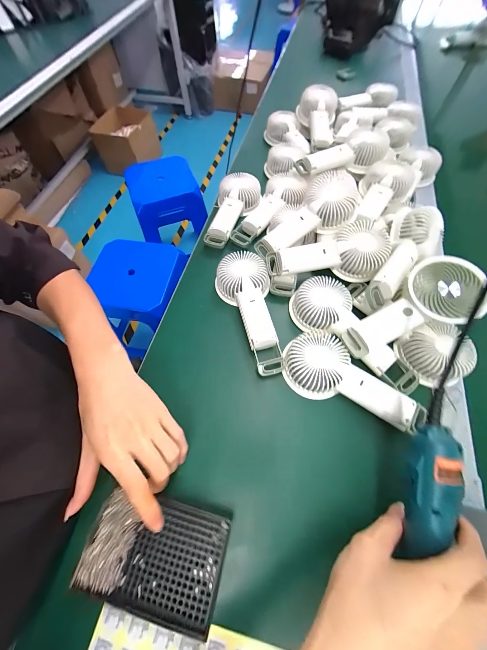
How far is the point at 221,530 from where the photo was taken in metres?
0.256

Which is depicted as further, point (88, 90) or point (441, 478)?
point (88, 90)

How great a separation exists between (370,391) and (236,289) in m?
0.230

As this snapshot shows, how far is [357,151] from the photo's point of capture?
0.447 m

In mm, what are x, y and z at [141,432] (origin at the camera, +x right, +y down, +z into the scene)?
(-103, 109, 247)

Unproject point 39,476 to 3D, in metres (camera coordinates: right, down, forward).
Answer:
(-0.181, 0.135, 0.216)

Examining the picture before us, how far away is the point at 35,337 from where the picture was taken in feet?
0.987

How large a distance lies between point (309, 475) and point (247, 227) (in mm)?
408

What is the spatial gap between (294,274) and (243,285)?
0.268 feet

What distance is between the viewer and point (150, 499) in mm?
224

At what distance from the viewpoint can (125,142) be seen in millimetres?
1670

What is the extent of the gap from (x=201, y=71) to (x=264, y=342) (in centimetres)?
269.7

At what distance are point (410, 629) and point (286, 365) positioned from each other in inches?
8.99

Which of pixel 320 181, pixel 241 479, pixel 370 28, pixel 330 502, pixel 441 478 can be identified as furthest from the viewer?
pixel 370 28

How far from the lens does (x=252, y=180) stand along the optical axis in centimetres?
46.9

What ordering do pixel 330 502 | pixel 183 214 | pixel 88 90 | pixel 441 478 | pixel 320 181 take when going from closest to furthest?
pixel 441 478 → pixel 330 502 → pixel 320 181 → pixel 183 214 → pixel 88 90

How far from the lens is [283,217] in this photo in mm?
417

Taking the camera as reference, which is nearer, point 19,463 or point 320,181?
point 19,463

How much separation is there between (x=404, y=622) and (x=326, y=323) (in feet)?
0.894

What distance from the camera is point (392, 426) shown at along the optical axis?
29.8 cm

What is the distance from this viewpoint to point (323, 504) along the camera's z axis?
12.10 inches

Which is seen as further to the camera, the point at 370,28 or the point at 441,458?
the point at 370,28

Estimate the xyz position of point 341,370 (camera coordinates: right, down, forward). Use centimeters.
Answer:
(12.4, 5.8, 30.8)
